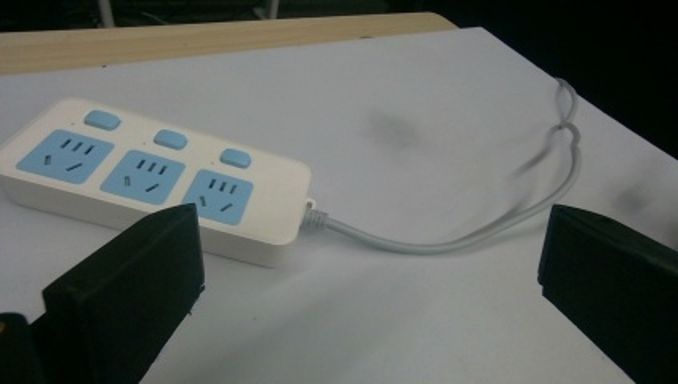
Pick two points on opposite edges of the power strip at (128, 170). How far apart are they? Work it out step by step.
Physical size ≈ 16.7 cm
Endpoints: (9, 140), (303, 215)
Size in the image = sqrt((303 - 9)^2 + (215 - 140)^2) = 303 px
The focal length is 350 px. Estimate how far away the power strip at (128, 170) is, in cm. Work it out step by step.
Depth = focal length * physical size / size in the image = 350 * 16.7 / 303 = 19.3 cm
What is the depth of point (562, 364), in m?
0.231
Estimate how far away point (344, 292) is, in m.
0.221
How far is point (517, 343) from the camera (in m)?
0.232
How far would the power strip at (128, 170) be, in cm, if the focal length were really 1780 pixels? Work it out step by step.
Depth = focal length * physical size / size in the image = 1780 * 16.7 / 303 = 98.1 cm
